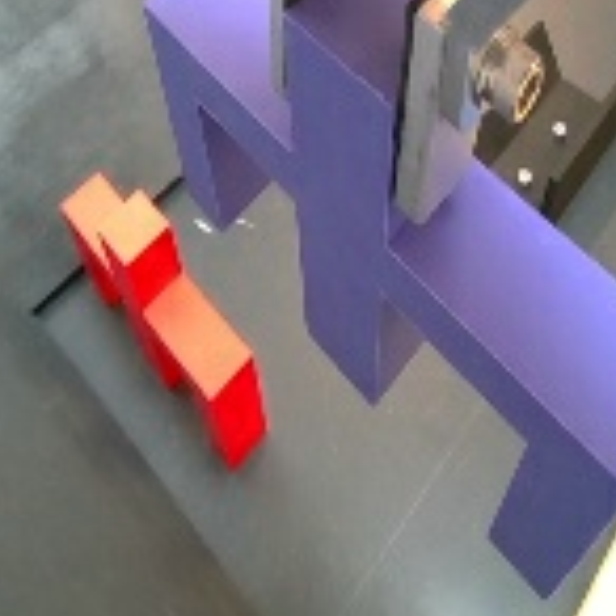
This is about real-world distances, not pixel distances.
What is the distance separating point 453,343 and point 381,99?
52 millimetres

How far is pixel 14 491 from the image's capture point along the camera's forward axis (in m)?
0.329

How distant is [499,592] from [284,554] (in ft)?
0.395

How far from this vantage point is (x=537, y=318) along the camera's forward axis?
0.502 ft

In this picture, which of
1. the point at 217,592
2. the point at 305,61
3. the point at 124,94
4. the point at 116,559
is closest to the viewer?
the point at 305,61

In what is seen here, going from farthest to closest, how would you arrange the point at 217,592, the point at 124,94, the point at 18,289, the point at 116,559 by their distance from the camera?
the point at 124,94 > the point at 18,289 > the point at 217,592 > the point at 116,559

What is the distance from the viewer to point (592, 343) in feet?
0.492

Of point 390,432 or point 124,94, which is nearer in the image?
point 390,432

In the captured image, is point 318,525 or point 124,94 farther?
point 124,94

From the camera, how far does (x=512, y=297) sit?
0.155 metres

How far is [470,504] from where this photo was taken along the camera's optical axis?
0.389m

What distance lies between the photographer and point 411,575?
37.5 cm

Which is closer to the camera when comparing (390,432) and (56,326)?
(390,432)

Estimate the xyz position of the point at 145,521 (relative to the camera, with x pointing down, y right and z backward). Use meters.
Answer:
(0.086, -0.088, -0.366)

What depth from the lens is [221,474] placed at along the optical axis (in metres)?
0.409

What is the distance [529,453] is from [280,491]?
25.7 centimetres

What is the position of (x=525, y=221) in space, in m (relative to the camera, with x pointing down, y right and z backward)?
(-0.016, 0.055, -0.164)

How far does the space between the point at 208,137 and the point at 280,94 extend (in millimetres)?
61

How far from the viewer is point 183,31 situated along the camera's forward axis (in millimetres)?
198

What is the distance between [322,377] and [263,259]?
87mm

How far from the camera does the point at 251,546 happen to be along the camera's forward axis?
1.276 ft

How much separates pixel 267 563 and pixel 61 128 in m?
0.272

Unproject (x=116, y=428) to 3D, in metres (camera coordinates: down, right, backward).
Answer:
(0.055, -0.118, -0.415)
